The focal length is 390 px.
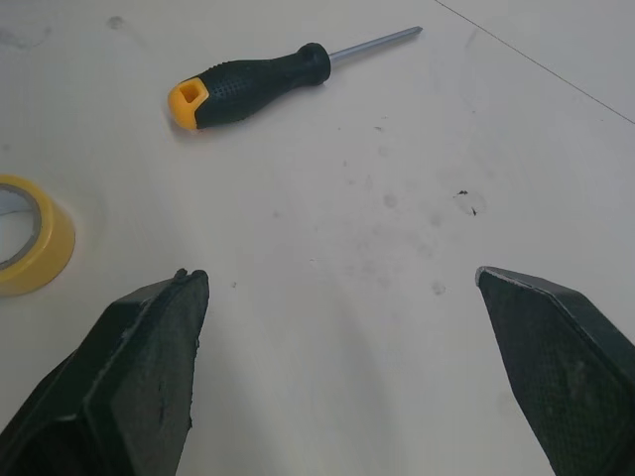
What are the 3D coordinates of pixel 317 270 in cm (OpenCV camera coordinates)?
(0.0, 1.4, 17.2)

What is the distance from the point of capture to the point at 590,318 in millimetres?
65

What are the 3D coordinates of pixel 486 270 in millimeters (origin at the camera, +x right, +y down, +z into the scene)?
(41, 7, 94)

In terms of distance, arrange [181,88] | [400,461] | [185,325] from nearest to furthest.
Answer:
[185,325], [400,461], [181,88]

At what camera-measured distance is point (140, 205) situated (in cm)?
17.0

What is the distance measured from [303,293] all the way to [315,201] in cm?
4.4

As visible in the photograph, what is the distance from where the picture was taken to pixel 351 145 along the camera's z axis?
197 mm

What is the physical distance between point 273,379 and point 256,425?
18 mm

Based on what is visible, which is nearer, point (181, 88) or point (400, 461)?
point (400, 461)

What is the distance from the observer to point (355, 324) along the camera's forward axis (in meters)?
0.166

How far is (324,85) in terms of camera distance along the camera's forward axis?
0.679ft

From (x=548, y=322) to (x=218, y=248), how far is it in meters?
0.131

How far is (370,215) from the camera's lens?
7.28 inches

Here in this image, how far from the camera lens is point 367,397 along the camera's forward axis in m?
0.155

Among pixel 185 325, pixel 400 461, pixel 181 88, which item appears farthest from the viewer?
pixel 181 88

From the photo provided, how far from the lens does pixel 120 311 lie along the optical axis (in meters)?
0.067

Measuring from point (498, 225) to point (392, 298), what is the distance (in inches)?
2.73

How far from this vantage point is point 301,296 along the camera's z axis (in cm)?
16.7

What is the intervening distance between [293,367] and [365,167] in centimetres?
10.1

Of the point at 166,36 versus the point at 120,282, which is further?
the point at 166,36

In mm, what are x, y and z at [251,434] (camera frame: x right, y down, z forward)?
(-25, 73, 143)

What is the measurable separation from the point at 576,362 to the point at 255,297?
0.122m
